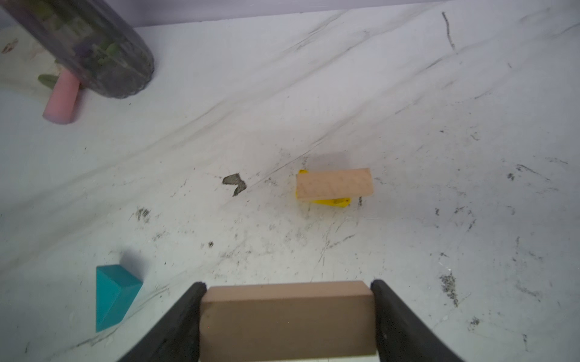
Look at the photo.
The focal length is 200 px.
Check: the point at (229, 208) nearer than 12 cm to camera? no
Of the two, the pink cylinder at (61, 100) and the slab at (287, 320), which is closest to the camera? Should be the slab.
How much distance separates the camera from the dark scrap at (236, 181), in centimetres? Looks like 25.9 cm.
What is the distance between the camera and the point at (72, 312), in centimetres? About 22.9 cm.
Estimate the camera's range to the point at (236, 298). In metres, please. About 0.087 m.
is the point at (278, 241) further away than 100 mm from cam yes
